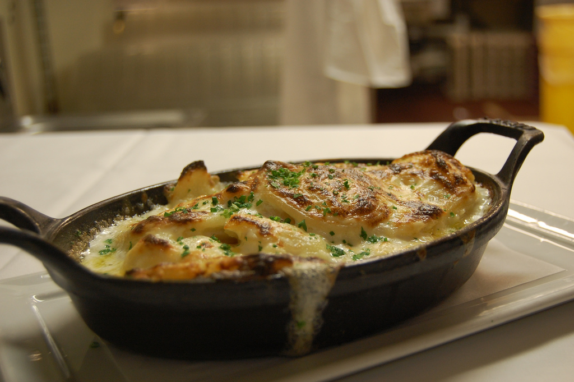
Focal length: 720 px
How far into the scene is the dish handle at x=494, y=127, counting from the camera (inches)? Roughly 16.6 inches
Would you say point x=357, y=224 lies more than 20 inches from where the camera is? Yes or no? No
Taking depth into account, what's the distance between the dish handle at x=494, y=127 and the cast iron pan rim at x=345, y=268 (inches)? Roughly 6.9 inches
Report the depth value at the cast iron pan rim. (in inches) Roughly 11.5 inches
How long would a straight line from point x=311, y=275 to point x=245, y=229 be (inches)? Roughly 2.0 inches
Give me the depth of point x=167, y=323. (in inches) Roughly 11.6 inches
